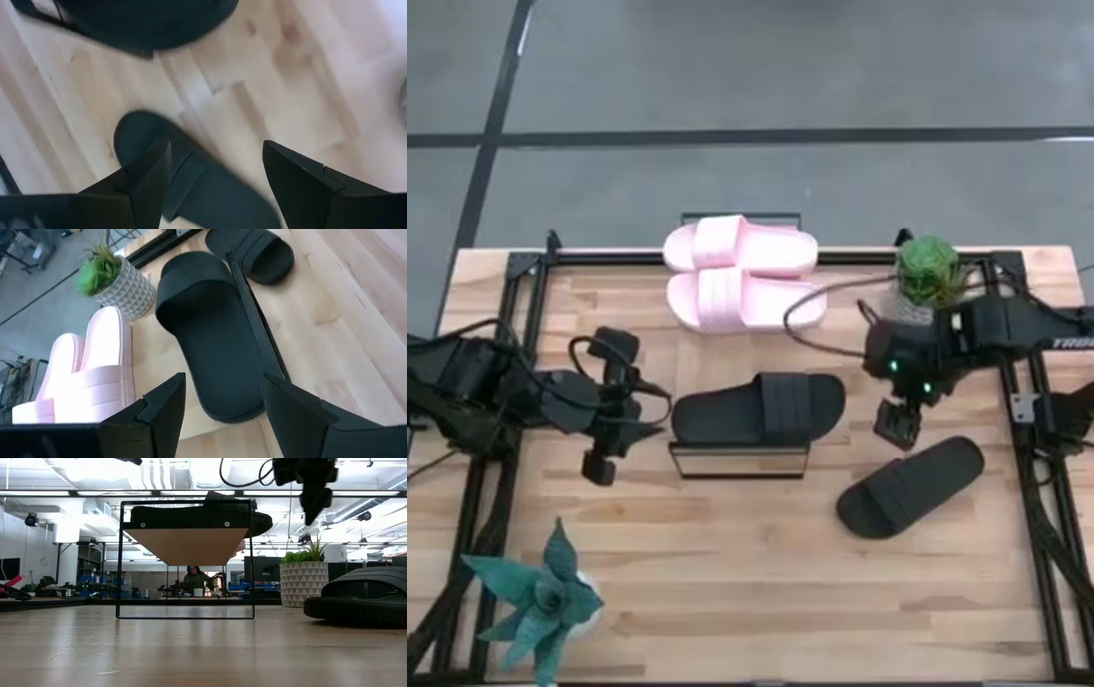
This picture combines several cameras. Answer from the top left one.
Q1. Depth comparison between point [58, 29] and point [348, 101]: which is farther?
A1. Point [58, 29] is further.

Q2. Measure the straight-line distance from the table at [248, 114] to point [46, 55]. Round it.
A2. That's roughly 31 cm.

Q3. Next, the distance between point [58, 29] and point [121, 120]. Round it.
A3. My estimate is 17 cm.

Q4. the depth at the table at [248, 114]? Round it.
A4. The table at [248, 114] sits about 28 cm away.

Q5. What depth does the camera see point [186, 195] at? Round it.
A5. It's 25 cm away.

